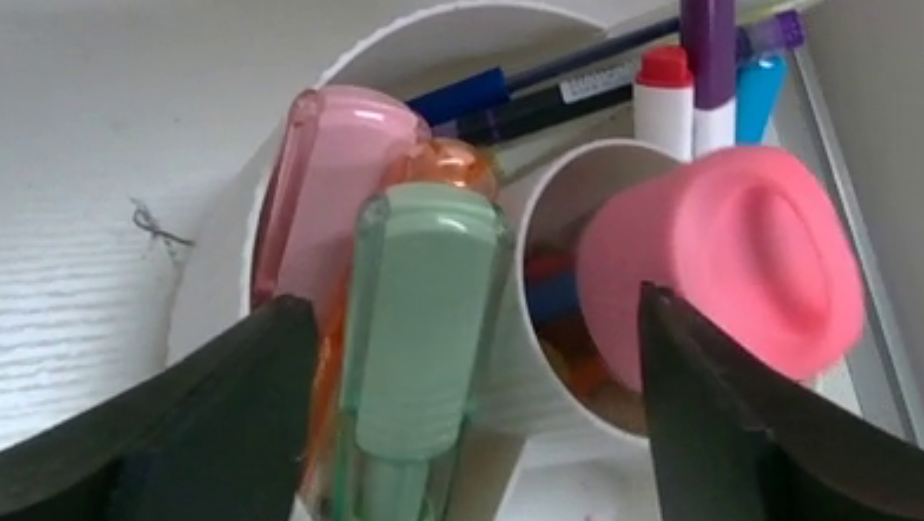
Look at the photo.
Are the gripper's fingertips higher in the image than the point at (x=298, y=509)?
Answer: yes
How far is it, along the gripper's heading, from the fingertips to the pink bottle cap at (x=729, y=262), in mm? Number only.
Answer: 7
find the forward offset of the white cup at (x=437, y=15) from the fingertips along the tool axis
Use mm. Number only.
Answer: 82
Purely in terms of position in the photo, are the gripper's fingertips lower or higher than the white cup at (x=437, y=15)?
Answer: lower
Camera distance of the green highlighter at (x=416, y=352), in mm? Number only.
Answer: 156
